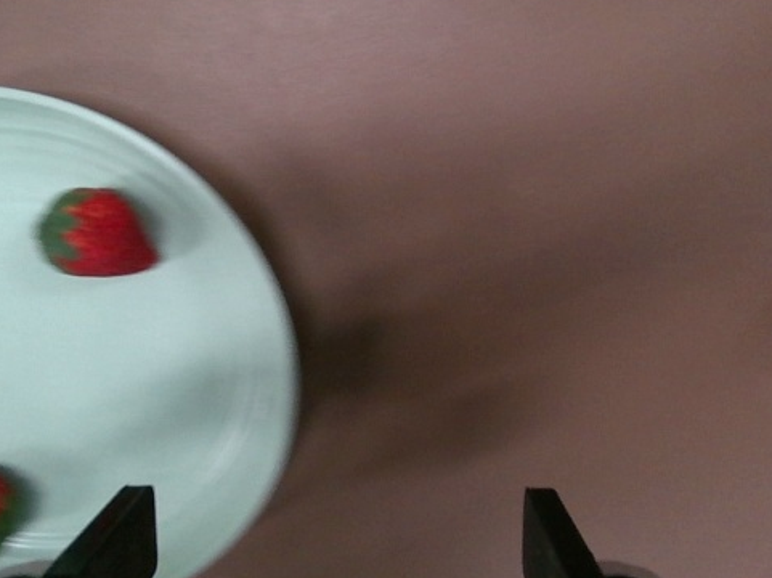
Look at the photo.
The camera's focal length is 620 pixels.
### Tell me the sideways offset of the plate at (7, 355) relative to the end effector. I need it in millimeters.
That's 129 mm to the left.

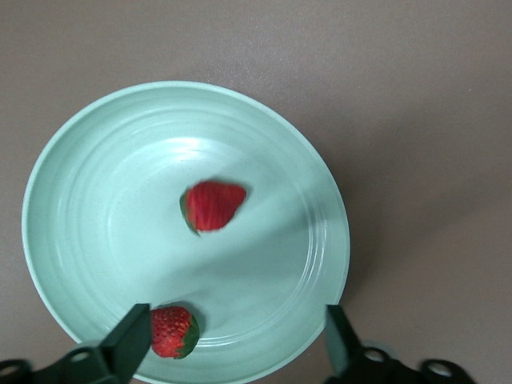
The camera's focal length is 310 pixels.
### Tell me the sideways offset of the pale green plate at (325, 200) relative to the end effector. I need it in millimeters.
That's 50 mm to the right.

